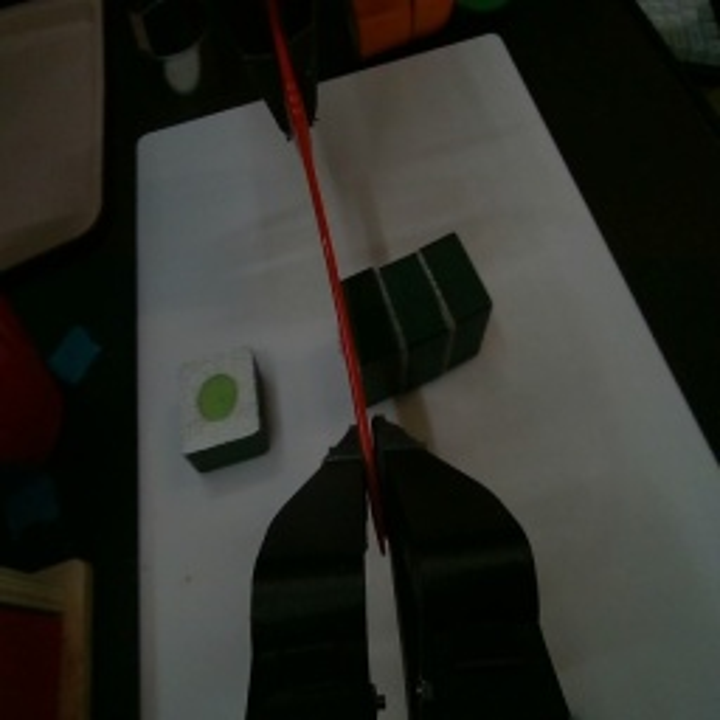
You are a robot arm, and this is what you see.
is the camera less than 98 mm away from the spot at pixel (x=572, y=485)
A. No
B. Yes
A
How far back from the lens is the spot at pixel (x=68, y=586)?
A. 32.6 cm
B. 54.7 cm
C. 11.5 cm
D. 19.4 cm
D
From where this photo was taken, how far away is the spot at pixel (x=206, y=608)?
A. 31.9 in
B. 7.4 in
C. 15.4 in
B
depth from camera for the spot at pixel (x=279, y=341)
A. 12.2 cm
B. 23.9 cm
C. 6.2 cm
B
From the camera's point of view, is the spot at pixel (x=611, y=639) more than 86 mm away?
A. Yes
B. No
A
